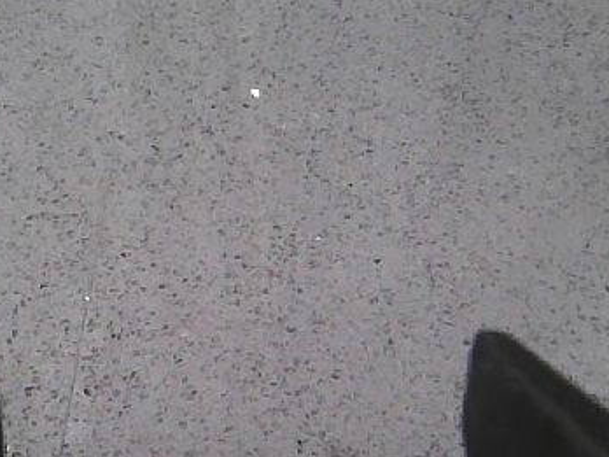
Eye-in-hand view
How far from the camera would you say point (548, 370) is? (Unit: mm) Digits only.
105
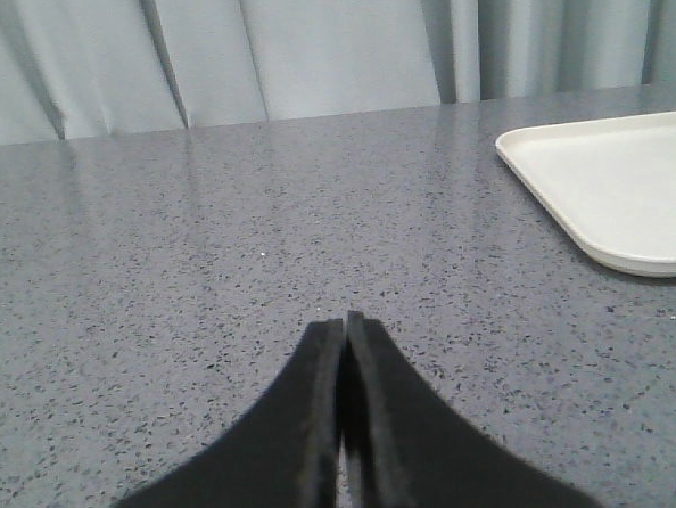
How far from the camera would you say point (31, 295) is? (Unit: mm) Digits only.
308
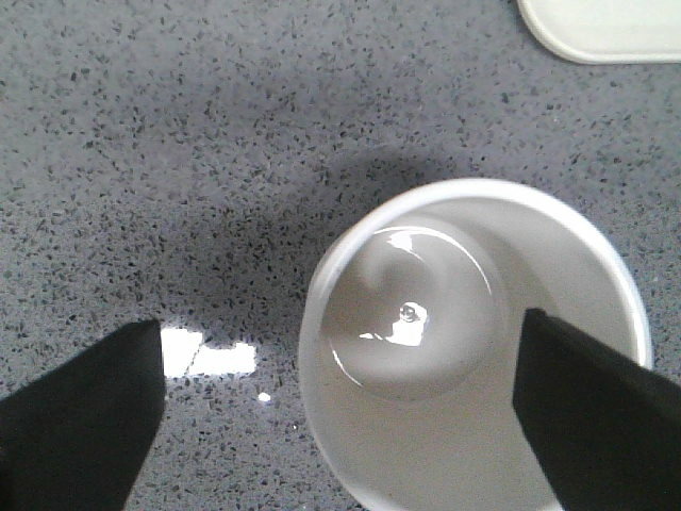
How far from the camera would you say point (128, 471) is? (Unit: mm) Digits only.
88
